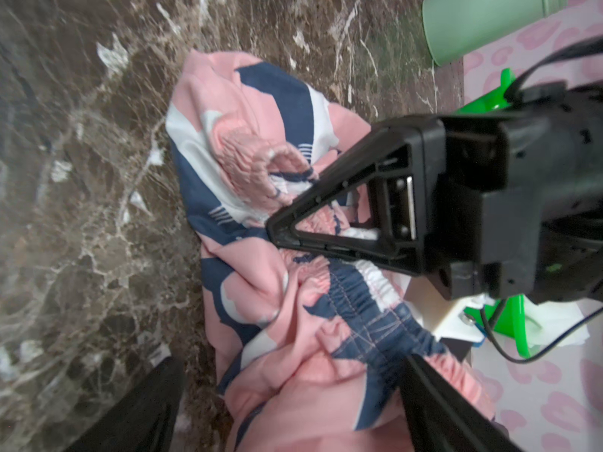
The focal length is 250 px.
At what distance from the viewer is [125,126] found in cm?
11.6

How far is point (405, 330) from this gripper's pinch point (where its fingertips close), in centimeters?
4.9

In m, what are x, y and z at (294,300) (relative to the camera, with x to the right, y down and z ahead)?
(-0.004, 0.032, 0.117)

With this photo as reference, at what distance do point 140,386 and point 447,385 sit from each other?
0.303 ft

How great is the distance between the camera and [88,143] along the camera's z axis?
10.5 cm

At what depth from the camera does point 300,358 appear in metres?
0.102

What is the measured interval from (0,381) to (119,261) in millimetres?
51

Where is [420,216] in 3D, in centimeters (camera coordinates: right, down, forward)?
(5.2, -0.4, 11.4)

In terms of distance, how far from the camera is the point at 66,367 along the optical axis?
0.096 m

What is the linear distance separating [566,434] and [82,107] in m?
0.732

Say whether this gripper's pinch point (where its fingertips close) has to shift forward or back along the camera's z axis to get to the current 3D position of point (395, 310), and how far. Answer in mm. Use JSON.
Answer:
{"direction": "forward", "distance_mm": 18}

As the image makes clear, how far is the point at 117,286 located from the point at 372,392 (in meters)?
0.114

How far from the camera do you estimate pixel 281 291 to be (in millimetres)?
121

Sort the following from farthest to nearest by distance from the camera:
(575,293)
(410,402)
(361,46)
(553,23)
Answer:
1. (553,23)
2. (361,46)
3. (575,293)
4. (410,402)

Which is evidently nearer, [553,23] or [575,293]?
[575,293]

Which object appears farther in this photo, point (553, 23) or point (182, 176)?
point (553, 23)

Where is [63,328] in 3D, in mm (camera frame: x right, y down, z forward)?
(-95, 38, 96)

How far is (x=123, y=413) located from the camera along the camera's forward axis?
6.4 centimetres

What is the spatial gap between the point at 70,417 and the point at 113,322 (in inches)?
1.36

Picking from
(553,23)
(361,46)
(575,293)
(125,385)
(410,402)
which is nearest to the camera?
(410,402)

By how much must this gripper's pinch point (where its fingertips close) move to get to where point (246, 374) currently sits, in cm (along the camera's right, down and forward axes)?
(-1.9, 0.8, 1.1)

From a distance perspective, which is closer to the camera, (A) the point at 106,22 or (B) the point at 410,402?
(B) the point at 410,402

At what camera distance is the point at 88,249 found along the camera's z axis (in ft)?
0.338

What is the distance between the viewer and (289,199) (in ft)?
0.415

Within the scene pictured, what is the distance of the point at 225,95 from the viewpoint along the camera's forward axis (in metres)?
0.118

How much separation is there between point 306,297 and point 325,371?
1.14 inches

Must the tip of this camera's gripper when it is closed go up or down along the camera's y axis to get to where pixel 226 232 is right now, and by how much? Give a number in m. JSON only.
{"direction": "up", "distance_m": 0.048}
